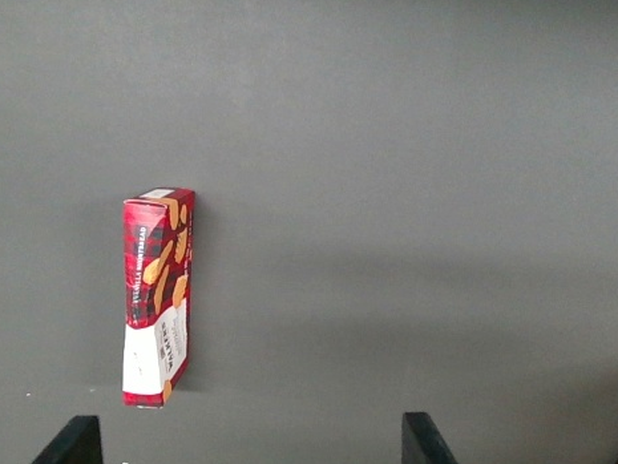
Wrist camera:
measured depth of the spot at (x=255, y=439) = 59.3cm.
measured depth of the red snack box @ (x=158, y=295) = 45.7cm.
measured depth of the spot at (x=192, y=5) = 48.8cm.
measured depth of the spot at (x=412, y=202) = 53.6cm.
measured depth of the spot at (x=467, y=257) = 55.1cm.
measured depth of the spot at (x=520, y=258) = 55.3cm.
